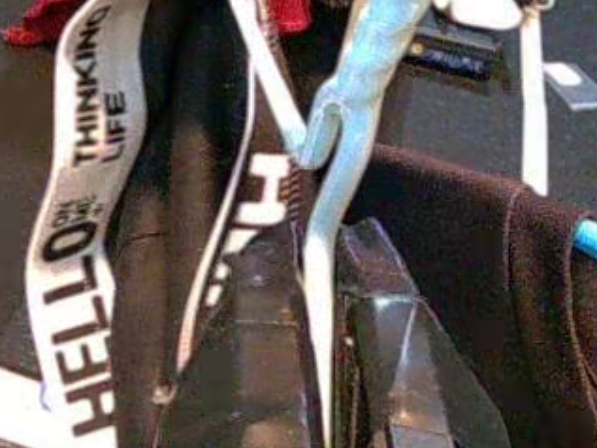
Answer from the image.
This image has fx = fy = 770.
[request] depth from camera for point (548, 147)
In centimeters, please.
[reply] approx. 135.8cm
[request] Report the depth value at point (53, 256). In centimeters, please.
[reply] approx. 19.8cm
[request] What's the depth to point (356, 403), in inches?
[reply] approx. 3.0in
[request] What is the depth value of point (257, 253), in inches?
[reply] approx. 3.5in
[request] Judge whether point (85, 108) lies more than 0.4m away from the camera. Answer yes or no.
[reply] no
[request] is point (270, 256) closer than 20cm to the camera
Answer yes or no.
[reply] yes
